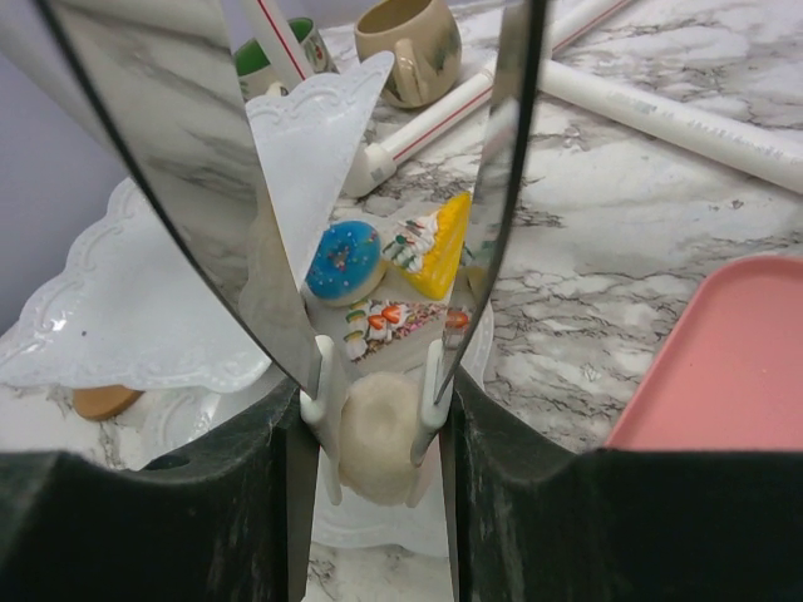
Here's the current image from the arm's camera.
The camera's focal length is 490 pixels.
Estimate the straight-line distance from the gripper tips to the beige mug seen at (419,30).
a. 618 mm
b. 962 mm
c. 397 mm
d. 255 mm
c
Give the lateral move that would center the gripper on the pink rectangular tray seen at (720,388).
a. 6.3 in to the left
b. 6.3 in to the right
b
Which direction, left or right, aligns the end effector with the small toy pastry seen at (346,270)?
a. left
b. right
a
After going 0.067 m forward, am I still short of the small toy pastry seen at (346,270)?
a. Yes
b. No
a
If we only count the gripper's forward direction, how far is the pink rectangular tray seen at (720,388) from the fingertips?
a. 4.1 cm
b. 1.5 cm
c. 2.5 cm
a
